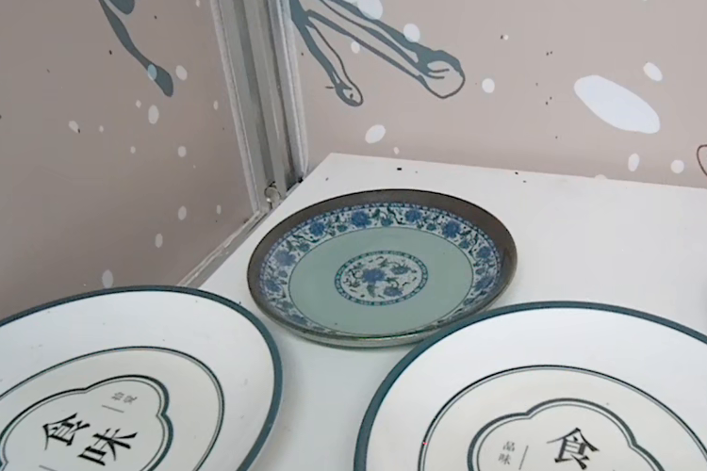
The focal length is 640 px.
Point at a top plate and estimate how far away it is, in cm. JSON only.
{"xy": [381, 266], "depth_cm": 38.0}
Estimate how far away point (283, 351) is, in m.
0.33
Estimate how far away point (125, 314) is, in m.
0.33
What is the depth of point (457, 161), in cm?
51.4
